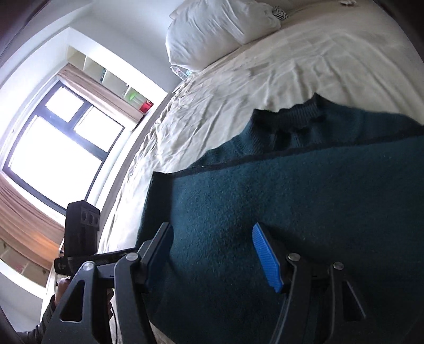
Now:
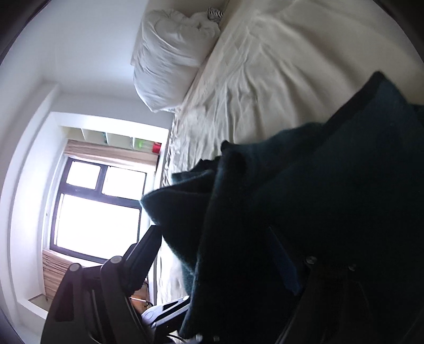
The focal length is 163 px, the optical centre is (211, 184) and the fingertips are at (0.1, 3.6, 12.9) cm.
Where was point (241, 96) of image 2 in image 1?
[319, 74]
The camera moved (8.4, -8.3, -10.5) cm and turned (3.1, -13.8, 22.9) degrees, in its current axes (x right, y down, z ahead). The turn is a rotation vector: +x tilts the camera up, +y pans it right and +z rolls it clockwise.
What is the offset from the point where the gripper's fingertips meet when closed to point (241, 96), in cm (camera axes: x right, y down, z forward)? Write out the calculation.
Match in image 1: (319, 74)
Lens distortion: too large to triangulate
Estimated depth: about 25.9 cm
Right of the camera: about 5.3 cm
Down from the camera: about -15.7 cm
From the fingertips = (right, down, depth) - fingertips = (5.3, -15.7, 25.9) - (0.1, 3.6, 12.9) = (5.2, -19.3, 13.0) cm
Is that point where the fingertips would close? no
